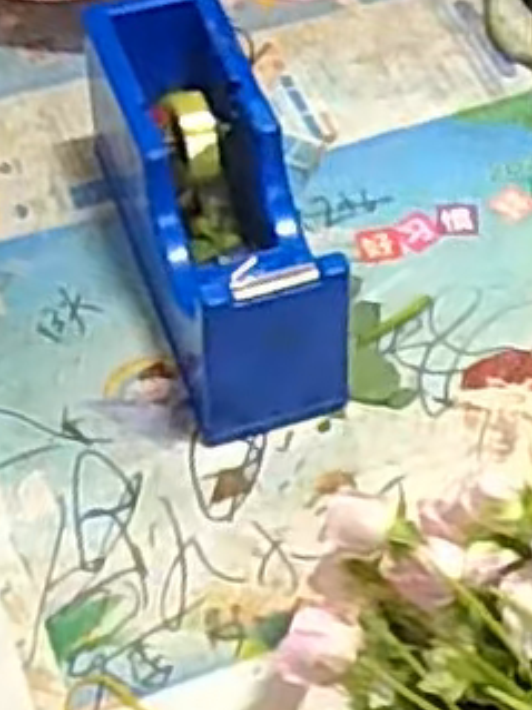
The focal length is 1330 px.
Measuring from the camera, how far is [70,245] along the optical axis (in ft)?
2.377

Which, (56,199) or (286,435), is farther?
(56,199)

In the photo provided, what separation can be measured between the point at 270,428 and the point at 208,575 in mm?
84

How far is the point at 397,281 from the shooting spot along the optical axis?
0.707 meters

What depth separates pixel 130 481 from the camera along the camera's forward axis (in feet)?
2.095

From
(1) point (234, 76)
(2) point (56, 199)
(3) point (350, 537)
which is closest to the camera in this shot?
(3) point (350, 537)

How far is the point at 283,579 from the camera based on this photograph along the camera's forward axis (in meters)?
0.608

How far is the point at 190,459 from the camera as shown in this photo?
0.646 m

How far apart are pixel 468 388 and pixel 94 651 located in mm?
226

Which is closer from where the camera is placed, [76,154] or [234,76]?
[234,76]

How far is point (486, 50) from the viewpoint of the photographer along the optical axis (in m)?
0.809

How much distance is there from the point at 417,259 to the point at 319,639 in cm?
26.7

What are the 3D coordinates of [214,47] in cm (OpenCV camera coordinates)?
(-2.4, -15.1, 66.8)

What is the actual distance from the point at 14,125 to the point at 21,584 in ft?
0.955

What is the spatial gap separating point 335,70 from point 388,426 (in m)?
0.255

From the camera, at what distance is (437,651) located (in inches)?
20.21

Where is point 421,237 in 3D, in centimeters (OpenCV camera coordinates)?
(8.5, -6.4, 72.6)

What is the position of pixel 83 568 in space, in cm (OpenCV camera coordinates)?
(-8.3, 9.8, 61.3)

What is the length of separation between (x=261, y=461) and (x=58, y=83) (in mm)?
286

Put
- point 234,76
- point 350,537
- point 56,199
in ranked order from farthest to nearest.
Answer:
point 56,199
point 234,76
point 350,537

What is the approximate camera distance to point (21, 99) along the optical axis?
791 millimetres

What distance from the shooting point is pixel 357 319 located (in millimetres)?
687

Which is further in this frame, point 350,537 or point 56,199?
point 56,199
